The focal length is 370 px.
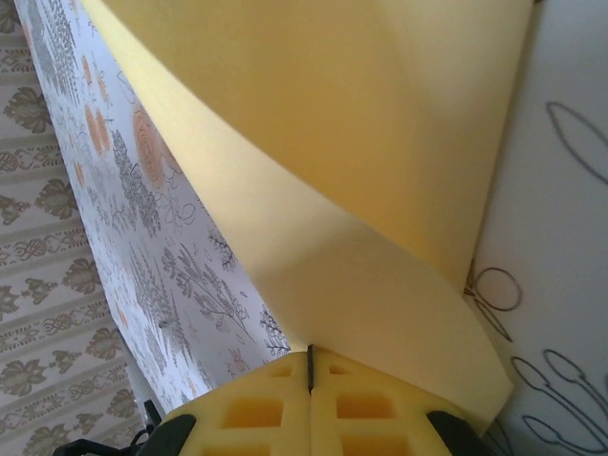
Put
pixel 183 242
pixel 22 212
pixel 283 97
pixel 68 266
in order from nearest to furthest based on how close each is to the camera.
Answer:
pixel 283 97, pixel 183 242, pixel 22 212, pixel 68 266

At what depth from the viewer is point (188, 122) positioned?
0.077 meters

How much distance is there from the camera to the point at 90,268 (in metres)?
0.672

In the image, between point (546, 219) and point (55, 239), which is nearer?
point (546, 219)

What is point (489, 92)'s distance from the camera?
0.154 ft

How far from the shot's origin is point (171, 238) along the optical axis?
194 millimetres

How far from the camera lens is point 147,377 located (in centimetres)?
48.4

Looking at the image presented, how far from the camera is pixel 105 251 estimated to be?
461 millimetres

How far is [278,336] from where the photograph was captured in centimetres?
12.2

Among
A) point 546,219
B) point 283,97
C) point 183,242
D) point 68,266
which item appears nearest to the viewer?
point 546,219

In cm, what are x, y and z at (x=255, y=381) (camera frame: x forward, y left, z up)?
(7.4, 1.0, -3.1)

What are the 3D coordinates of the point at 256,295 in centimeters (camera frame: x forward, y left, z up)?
(12.7, 1.6, -2.3)

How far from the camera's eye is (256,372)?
0.079 m

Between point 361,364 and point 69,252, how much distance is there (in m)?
0.705

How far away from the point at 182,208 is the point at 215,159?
0.312 feet

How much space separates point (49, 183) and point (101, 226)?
27.4cm

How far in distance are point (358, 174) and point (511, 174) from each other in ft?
0.081

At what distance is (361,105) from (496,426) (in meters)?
0.059

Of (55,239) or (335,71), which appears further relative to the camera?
(55,239)

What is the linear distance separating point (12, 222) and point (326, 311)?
68.8cm

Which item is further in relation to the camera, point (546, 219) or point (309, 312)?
point (309, 312)

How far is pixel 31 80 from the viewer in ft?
1.875

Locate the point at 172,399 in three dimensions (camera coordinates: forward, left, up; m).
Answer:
(0.356, 0.126, -0.164)
